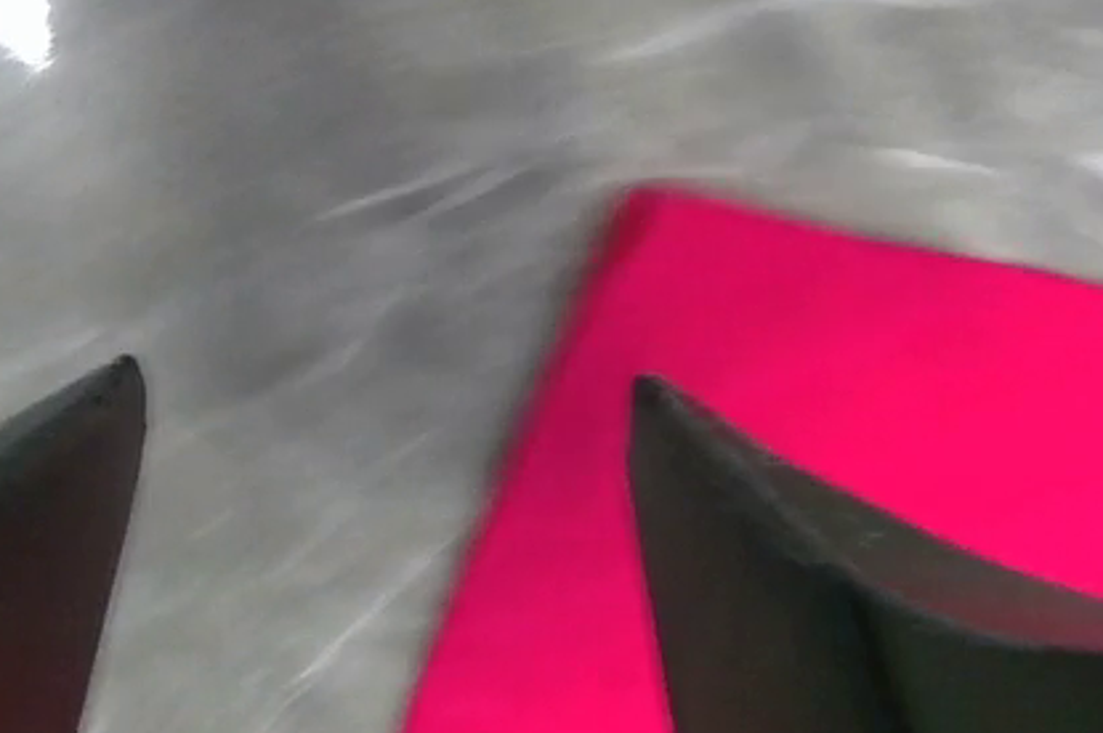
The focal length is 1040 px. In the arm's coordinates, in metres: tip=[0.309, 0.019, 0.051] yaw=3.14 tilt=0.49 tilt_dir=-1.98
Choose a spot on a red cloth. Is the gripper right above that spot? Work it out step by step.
Red cloth: pixel (1080, 434)
Where the gripper would land: (343, 268)
Error right in the image ≈ 0.164 m
Error up in the image ≈ -0.051 m
Image right, in the arm's axes = (cos(yaw), sin(yaw)) = (cos(3.14), sin(3.14)) = (-1.000, 0.002)
Image up, in the arm's axes = (-sin(yaw), cos(yaw)) = (-0.002, -1.000)
Move = error right × image right + error up × image up = 0.164 × (-1.000, 0.002) + (-0.051) × (-0.002, -1.000) = (-0.164, 0.051) m
New position = tip + move = (0.309, 0.019) + (-0.164, 0.051) = (0.145, 0.070) m
Length of the move = √((-0.164)² + 0.051²) = 0.172 m
Lined up (within 0.02 m)? 0.172 ≥ 0.02, so no
